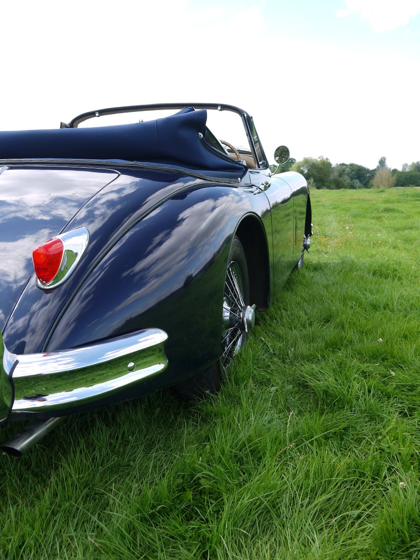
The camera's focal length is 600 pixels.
### The car rear fender @ (164, 279) width (meters)? Number only.
0.44

### What width must the gripper clear to close on the chrome tail light surround @ (69, 256) (meters)? Number only.
0.10

### Any idea how wide the red tail light lens @ (48, 259) is (meters)? Number only.
0.09

### What is the distance between the camera and the chrome tail light surround @ (69, 256) (meters)? Number only.
1.81

### how long is the black tire @ (228, 332) actually, not in the image
In meters, please. Number only.
0.66

